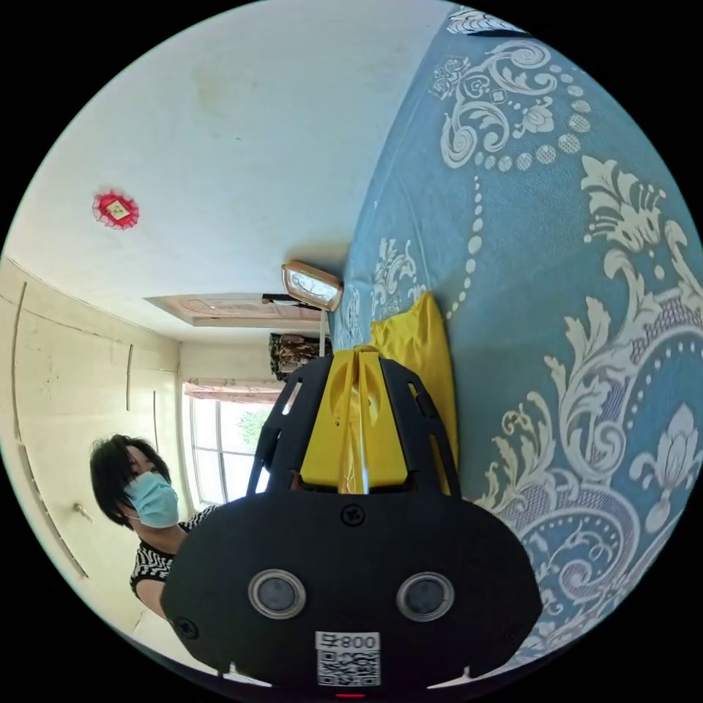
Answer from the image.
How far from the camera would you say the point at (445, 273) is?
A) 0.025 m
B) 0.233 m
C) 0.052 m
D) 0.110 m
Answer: B
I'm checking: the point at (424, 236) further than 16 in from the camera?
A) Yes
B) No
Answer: B
